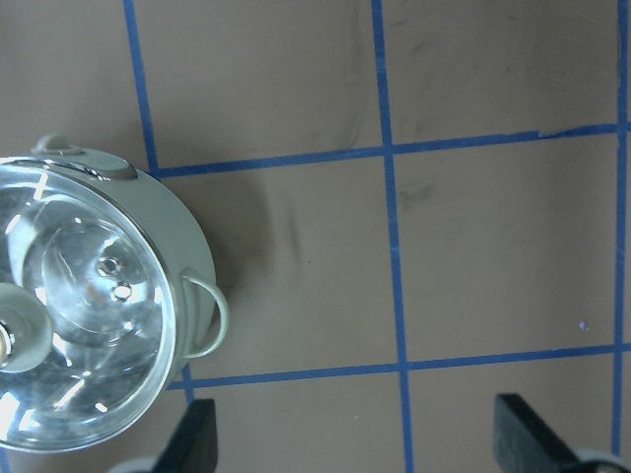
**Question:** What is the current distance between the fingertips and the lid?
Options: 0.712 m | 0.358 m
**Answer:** 0.358 m

